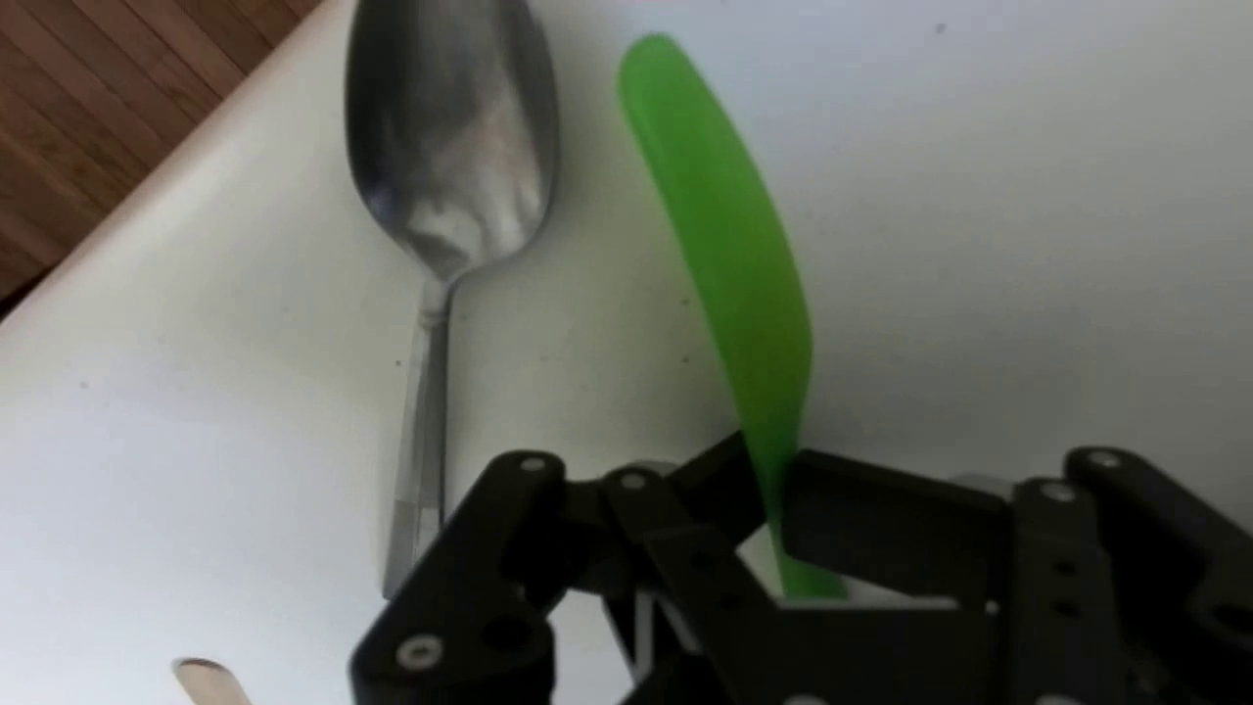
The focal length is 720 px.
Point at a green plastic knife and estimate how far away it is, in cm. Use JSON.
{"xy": [724, 218], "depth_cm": 12.7}
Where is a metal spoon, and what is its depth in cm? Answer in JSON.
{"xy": [450, 111], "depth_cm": 10.5}
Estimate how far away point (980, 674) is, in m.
0.077
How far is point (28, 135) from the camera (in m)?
1.123
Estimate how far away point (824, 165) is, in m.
0.126
